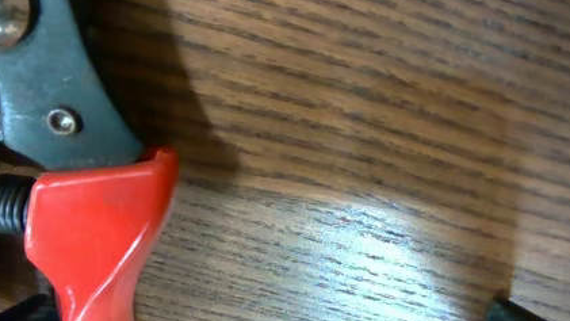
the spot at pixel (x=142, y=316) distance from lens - 0.098 m
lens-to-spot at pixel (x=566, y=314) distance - 0.098 m
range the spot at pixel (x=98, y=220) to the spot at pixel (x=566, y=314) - 0.099 m
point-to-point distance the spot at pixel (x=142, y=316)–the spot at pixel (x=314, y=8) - 0.075 m
